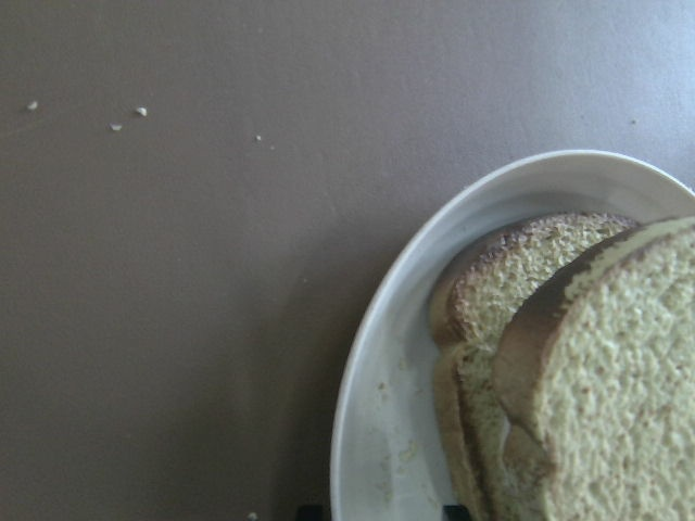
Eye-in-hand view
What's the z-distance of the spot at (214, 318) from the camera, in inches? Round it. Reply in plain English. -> The spot at (214, 318) is at a depth of 6 in.
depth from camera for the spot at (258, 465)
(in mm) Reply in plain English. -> The camera sees the spot at (258, 465) at a depth of 156 mm.
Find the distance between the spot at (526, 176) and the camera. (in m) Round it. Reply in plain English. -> Seen from the camera, the spot at (526, 176) lies at a depth of 0.17 m.
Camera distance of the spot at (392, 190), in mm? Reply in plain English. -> From the lens, the spot at (392, 190) is about 179 mm away.
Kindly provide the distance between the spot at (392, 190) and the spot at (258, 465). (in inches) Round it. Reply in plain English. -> As the crow flies, the spot at (392, 190) to the spot at (258, 465) is 4 in.
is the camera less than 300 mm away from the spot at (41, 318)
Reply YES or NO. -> YES
